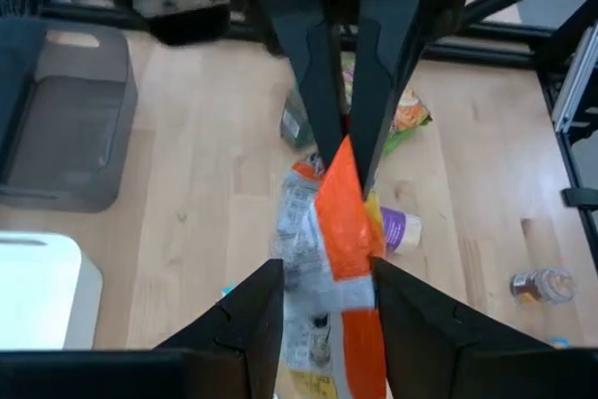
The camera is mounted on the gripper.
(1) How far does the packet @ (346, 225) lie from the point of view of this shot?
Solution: 10.5 centimeters
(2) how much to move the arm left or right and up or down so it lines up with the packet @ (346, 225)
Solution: right 0.7 centimeters and up 1.4 centimeters
